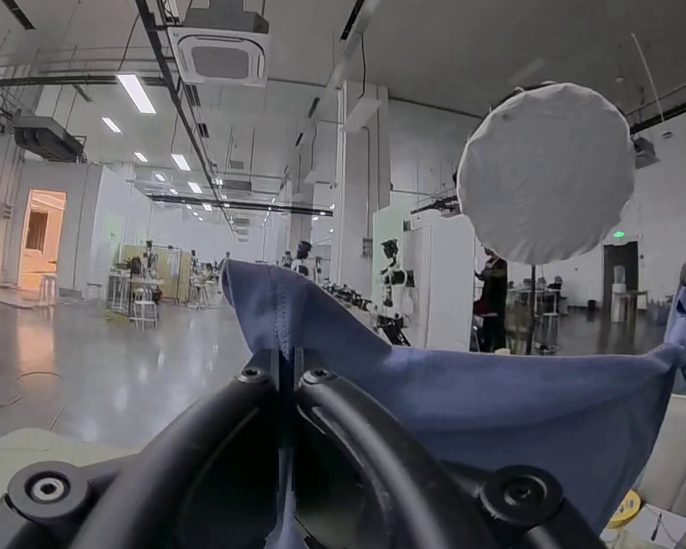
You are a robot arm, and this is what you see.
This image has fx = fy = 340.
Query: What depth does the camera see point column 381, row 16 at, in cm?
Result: Approximately 432.5 cm.
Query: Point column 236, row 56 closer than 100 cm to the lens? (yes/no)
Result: no
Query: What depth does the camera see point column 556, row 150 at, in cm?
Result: It's about 111.1 cm away.
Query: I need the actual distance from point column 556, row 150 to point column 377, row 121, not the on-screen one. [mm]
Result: ~6131 mm
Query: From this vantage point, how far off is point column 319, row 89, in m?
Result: Somewhere near 6.453 m.
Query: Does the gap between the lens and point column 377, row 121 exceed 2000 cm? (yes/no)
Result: no
